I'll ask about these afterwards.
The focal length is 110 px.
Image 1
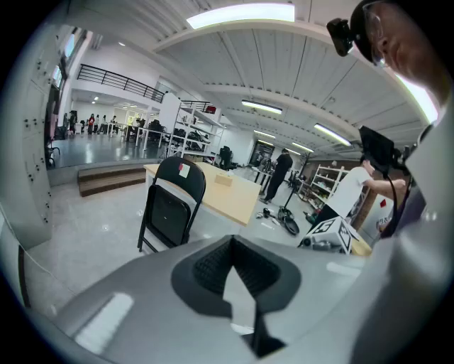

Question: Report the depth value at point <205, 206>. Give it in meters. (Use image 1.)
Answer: 0.64 m

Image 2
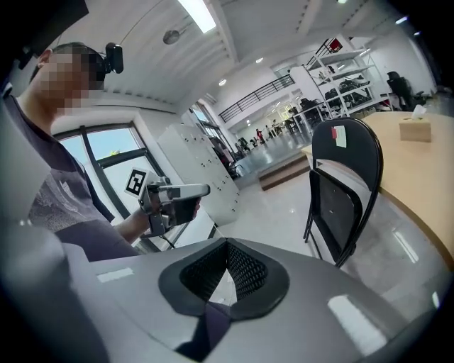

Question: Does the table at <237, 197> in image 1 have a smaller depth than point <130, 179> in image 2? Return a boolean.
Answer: false

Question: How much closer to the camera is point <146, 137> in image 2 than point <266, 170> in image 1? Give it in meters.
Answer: 1.62 m

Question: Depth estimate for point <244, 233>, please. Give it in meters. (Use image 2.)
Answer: 1.41 m

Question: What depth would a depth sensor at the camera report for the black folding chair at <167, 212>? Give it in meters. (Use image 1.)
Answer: 0.68 m

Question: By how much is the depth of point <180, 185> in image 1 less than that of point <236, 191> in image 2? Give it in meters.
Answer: 1.62 m

